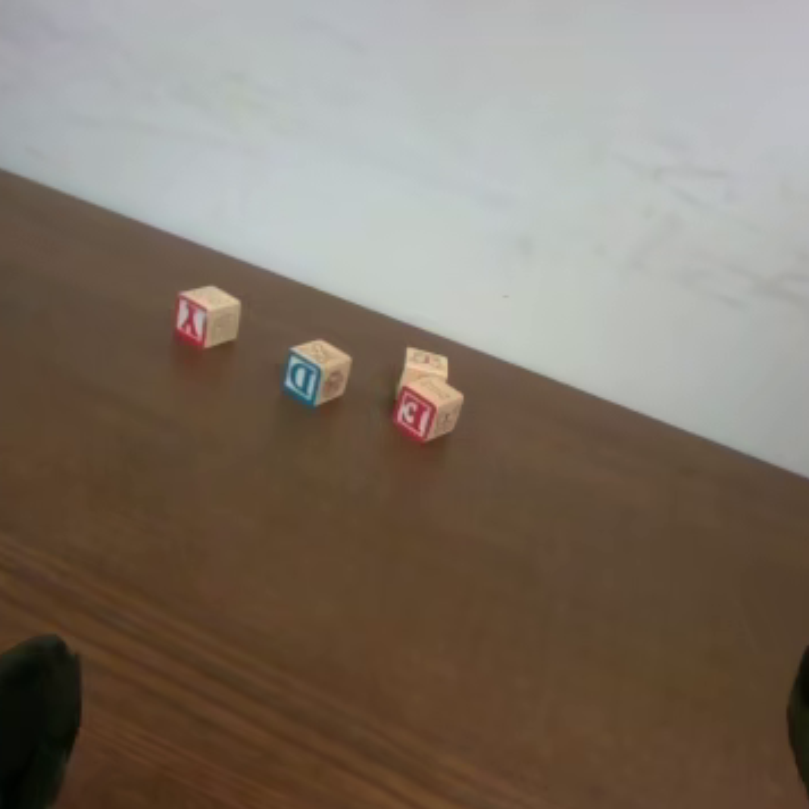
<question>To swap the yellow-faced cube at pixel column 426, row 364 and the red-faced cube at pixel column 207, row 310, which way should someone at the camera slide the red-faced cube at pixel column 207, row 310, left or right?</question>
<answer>right</answer>
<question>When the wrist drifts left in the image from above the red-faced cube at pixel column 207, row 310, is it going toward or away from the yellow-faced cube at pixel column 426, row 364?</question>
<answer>away from</answer>
